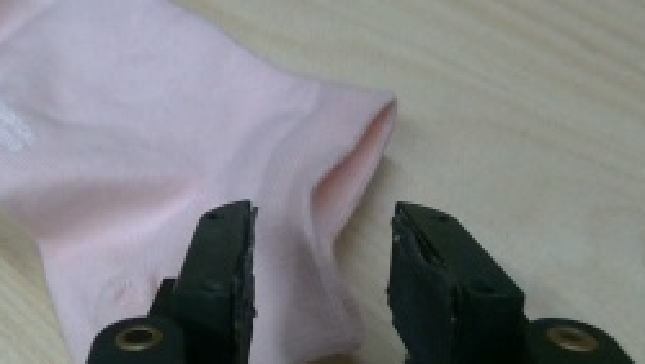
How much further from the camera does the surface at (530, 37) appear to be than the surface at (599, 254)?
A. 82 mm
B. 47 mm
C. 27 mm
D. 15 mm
C
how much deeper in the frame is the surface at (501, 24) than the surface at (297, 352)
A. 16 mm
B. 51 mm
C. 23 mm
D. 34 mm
B
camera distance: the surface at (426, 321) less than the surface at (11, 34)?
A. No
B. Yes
B
